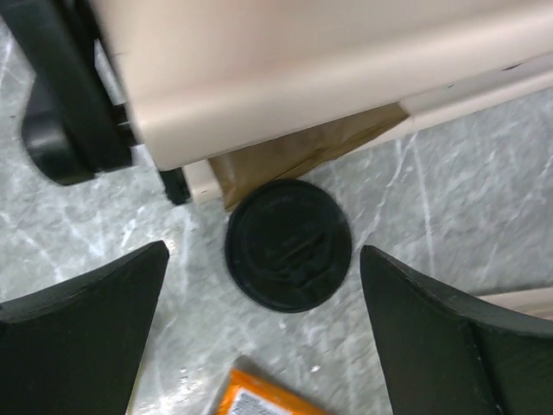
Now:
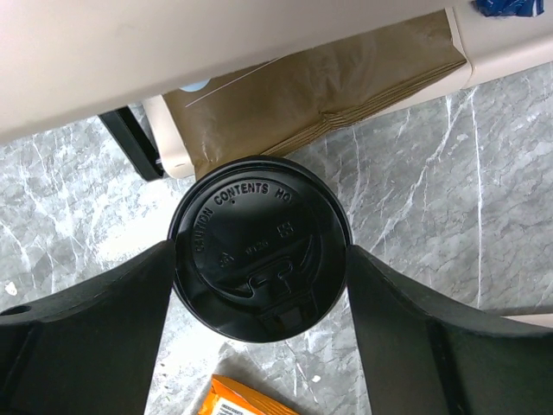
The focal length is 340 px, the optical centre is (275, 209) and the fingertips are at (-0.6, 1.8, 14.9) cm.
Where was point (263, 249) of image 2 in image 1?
[294, 242]
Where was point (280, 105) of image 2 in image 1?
[286, 145]
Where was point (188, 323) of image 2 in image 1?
[206, 327]
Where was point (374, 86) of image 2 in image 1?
[350, 132]
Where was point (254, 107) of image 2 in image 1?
[269, 146]
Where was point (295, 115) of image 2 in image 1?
[298, 152]
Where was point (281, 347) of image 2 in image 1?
[285, 344]
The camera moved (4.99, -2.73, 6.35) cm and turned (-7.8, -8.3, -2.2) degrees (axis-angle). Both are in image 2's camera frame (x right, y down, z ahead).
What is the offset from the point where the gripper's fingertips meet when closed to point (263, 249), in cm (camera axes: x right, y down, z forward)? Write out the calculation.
Match in image 1: (294, 242)
Lens distortion: small
Corrected for the turn = (294, 242) rotated by (7.8, 8.3, 2.2) degrees = (344, 197)
Shift in x = 344 − 263 = 81 px
Pixels from centre = 344 − 275 = 69 px
Depth = (focal length × move right − pixels from centre × move ahead) / shift = (340 × 4.99 − 69 × 6.35) / 81 = (1696.6 − 438.15) / 81 = 1258.45 / 81 = 15.5 cm
Right of the camera = (x − centre x) × depth / focal length = (263 − 275) × 15.5 / 340 = -0.5 cm
Down from the camera = (y − centre y) × depth / focal length = (249 − 209) × 15.5 / 340 = 1.8 cm
From the fingertips = (right, down, depth) − fingertips = (-0.5, 1.8, 15.5) − (-0.6, 1.8, 14.9) = (0.1, 0.0, 0.6) cm
Between the fingers? yes
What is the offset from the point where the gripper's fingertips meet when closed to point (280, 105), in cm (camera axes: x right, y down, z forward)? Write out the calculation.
Match in image 1: (286, 145)
Lens distortion: small
Corrected for the turn = (286, 145) rotated by (7.8, 8.3, 2.2) degrees = (341, 95)
Shift in x = 341 − 280 = 61 px
Pixels from centre = 341 − 275 = 66 px
Depth = (focal length × move right − pixels from centre × move ahead) / shift = (340 × 4.99 − 66 × 6.35) / 61 = (1696.6 − 419.1) / 61 = 1277.5 / 61 = 20.9 cm
Right of the camera = (x − centre x) × depth / focal length = (280 − 275) × 20.9 / 340 = 0.3 cm
Down from the camera = (y − centre y) × depth / focal length = (105 − 209) × 20.9 / 340 = -6.4 cm
From the fingertips = (right, down, depth) − fingertips = (0.3, -6.4, 20.9) − (-0.6, 1.8, 14.9) = (0.9, -8.2, 6.0) cm
Between the fingers? no
